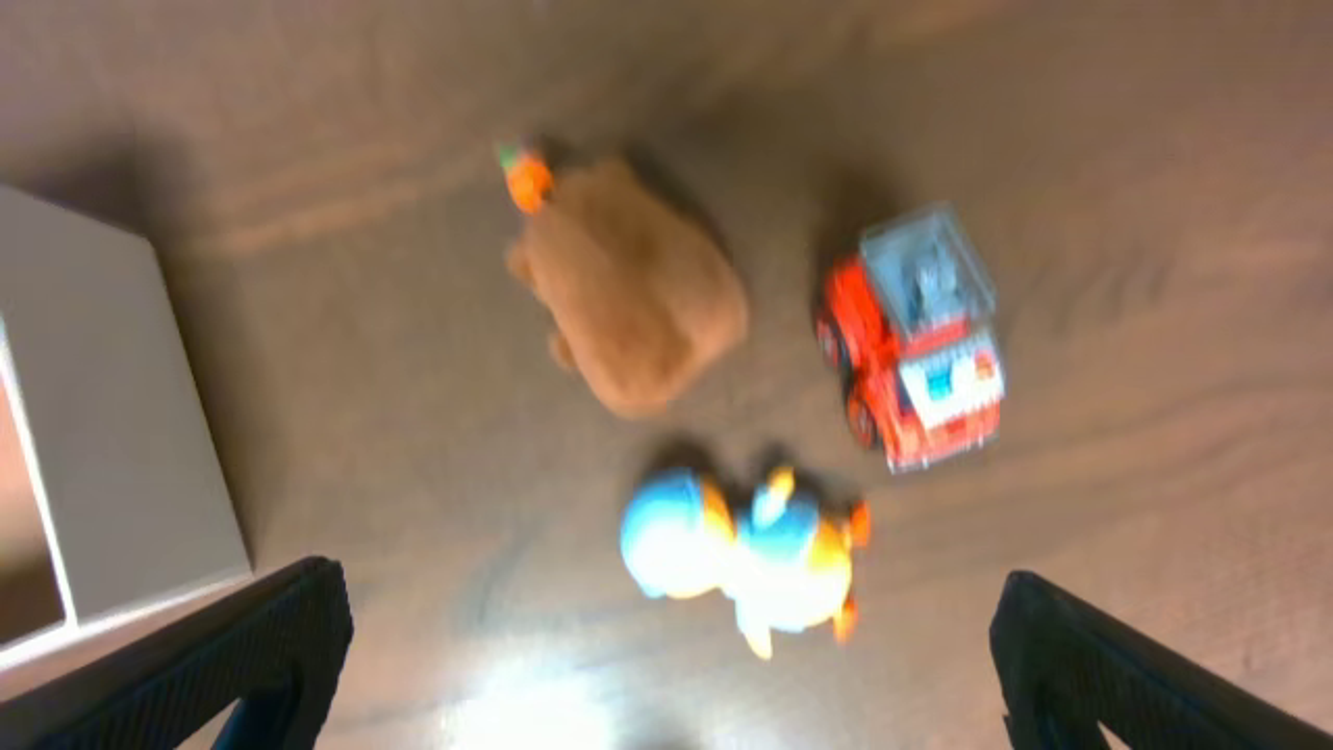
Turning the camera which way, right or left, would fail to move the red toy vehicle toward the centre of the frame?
left
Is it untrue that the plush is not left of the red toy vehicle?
yes
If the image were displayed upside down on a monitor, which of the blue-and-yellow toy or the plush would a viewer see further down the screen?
the plush
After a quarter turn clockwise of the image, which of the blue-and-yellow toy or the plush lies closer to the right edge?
the plush
